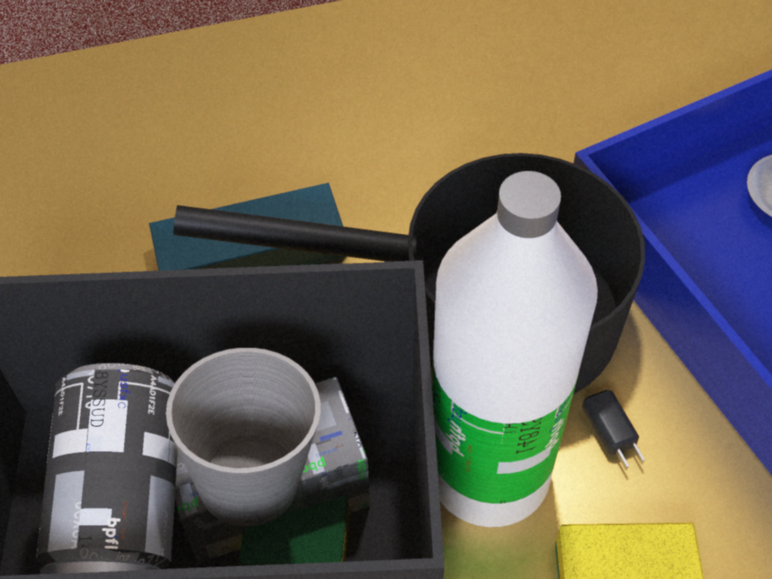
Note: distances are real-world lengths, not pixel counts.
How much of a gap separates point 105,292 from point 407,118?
0.39 meters

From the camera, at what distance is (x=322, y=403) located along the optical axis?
74.0 centimetres

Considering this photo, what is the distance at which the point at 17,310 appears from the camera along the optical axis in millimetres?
713

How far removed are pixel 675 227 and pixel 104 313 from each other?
471 millimetres

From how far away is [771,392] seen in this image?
0.75 m

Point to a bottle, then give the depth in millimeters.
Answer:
(507, 354), 583 millimeters

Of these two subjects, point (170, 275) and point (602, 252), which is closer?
point (170, 275)

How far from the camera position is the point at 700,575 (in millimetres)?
720

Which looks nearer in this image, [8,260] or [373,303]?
[373,303]

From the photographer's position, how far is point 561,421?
2.235 feet

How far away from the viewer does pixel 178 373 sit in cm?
78.7

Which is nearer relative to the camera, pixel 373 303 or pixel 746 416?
pixel 373 303

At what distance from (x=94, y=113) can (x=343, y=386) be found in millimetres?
380

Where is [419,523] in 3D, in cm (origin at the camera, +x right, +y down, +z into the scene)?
(2.3, 16.4, 77.2)

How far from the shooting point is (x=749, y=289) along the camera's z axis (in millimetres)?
881

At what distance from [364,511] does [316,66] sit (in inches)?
17.66

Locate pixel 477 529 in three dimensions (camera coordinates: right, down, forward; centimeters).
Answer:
(6.4, 16.8, 77.3)

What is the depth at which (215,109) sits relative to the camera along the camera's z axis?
1004mm
